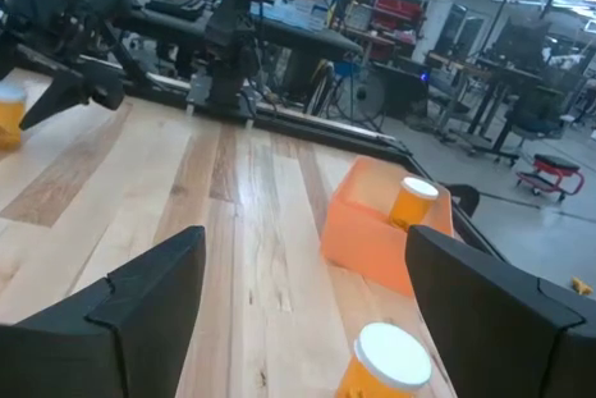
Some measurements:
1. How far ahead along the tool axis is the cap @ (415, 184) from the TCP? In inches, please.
~15.2 in
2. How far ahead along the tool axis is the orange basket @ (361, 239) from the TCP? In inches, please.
~10.9 in
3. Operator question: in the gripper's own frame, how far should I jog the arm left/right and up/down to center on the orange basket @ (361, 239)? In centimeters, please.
right: 8.6 cm; down: 16.1 cm
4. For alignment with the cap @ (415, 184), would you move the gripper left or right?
right
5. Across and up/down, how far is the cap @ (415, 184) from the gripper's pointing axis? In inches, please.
right: 6.9 in; down: 5.8 in
